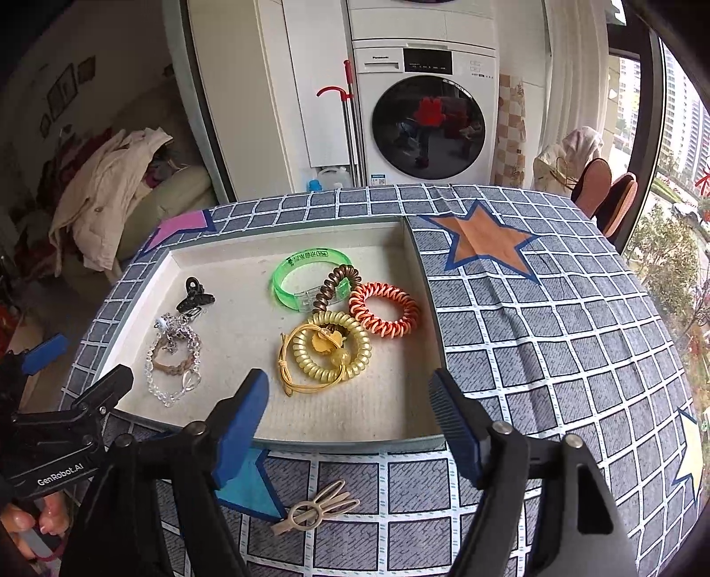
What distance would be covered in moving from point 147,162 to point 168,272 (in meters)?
0.916

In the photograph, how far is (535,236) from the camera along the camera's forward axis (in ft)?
0.931

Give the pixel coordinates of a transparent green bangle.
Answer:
[310,277]

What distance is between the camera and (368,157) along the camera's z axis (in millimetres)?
1101

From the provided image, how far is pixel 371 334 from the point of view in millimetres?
213

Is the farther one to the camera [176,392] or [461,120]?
[461,120]

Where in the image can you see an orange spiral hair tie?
[384,310]

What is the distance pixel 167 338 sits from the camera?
0.219 meters

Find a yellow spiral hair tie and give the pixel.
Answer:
(330,352)

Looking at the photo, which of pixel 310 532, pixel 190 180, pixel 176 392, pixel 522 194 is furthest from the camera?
pixel 190 180

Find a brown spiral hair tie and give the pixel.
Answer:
[333, 286]

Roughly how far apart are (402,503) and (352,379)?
0.309ft

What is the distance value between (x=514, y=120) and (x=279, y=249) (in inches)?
50.69

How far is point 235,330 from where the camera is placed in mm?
228

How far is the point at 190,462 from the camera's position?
55 mm

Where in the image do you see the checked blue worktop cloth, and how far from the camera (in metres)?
[554,355], 0.175 metres

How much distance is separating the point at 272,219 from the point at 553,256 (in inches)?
14.65

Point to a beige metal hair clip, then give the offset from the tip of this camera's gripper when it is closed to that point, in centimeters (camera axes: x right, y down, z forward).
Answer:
[317, 510], offset (-1.9, 8.6, -0.2)

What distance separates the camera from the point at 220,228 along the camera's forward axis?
0.373 meters

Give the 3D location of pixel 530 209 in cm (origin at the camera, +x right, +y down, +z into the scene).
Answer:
(27.3, -14.0, 32.4)

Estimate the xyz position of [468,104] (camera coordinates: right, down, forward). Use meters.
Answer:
(0.508, -0.833, 0.836)

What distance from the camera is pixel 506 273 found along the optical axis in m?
0.245

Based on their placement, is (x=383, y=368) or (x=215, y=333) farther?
(x=215, y=333)
